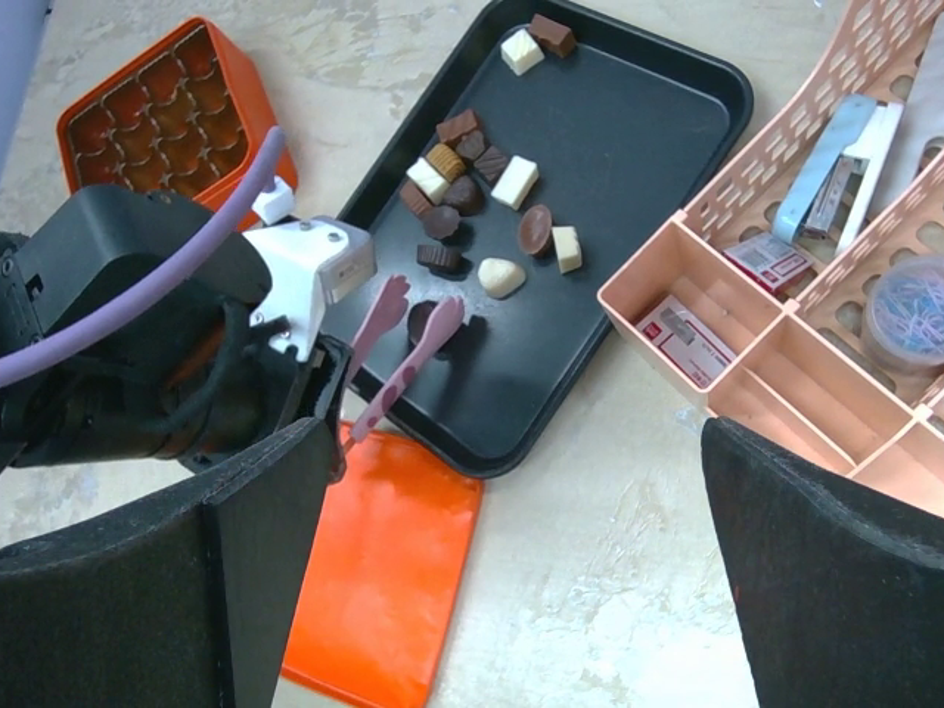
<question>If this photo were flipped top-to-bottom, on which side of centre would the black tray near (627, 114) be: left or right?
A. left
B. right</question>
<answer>B</answer>
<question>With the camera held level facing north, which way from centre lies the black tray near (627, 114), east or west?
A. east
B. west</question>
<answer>A</answer>
